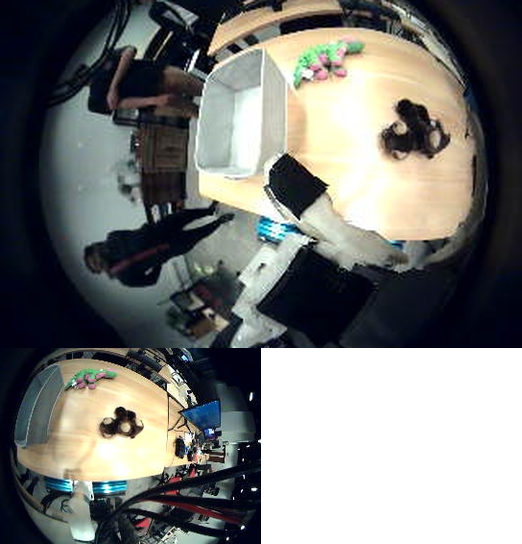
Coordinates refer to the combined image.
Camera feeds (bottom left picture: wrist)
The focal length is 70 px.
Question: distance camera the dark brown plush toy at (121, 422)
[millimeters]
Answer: approximately 240 mm

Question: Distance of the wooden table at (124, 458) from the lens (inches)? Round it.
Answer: approximately 16 in

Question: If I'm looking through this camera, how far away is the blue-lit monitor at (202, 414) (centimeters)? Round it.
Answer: approximately 41 cm

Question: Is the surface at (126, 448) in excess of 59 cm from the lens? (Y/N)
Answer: N

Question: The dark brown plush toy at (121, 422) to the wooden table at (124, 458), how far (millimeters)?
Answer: approximately 221 mm

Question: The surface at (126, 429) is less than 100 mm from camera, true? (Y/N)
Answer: N

